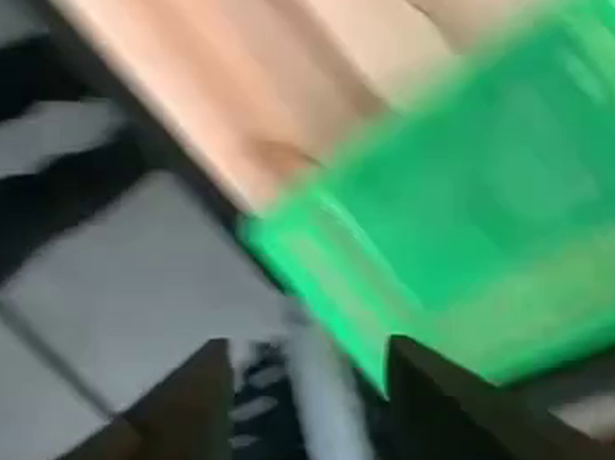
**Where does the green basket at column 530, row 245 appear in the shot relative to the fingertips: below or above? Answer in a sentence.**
The green basket at column 530, row 245 appears above the fingertips in the shot.

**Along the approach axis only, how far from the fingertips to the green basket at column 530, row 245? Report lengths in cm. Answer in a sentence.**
Along the tool axis, the green basket at column 530, row 245 sits beyond the tool tip by 14.9 cm.

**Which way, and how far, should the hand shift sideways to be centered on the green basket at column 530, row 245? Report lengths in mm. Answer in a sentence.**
To line the gripper up with the green basket at column 530, row 245, it needs to move 112 mm right.

